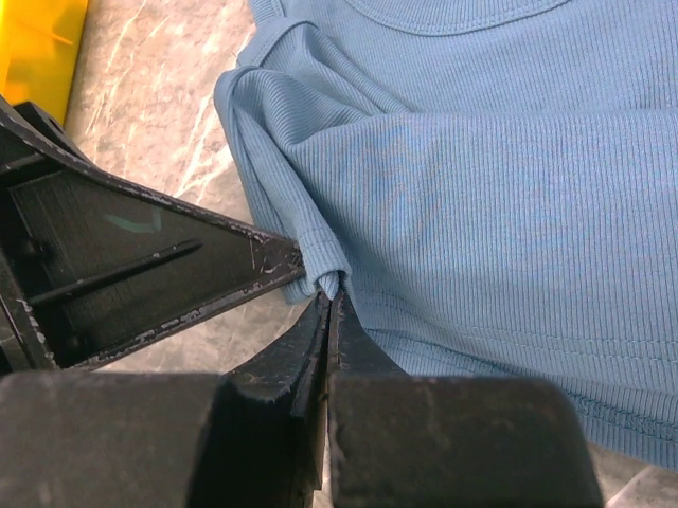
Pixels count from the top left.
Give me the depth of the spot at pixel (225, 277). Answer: approx. 0.138 m
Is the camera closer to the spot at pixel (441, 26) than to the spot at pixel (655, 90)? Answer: no
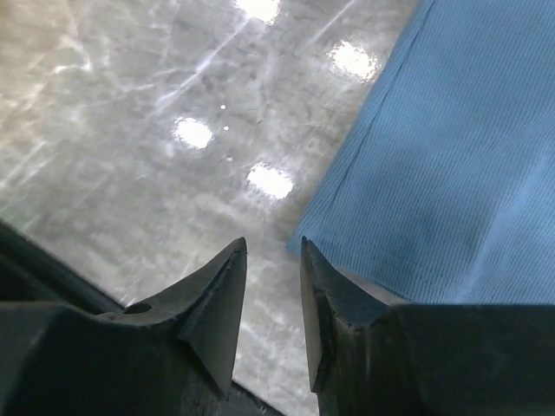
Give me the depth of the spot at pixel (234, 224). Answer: approx. 0.187 m
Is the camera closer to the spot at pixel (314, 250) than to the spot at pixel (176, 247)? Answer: yes
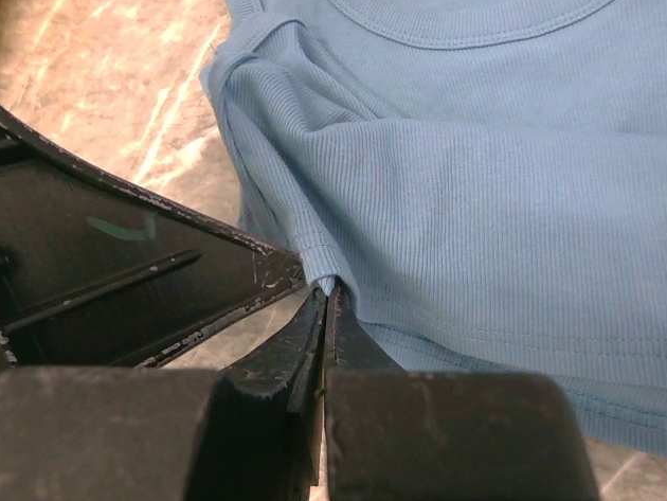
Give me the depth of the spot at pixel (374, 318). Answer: approx. 0.177 m
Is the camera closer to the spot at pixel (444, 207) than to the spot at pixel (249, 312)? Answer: no
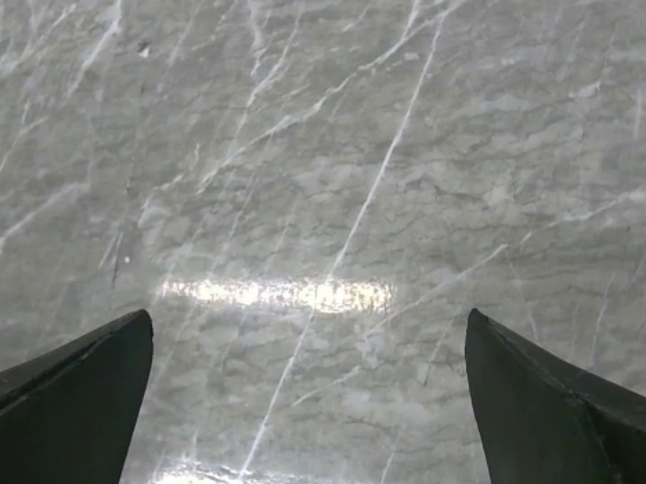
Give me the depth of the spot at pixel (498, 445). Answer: approx. 0.118 m
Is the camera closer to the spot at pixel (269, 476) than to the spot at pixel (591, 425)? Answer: no
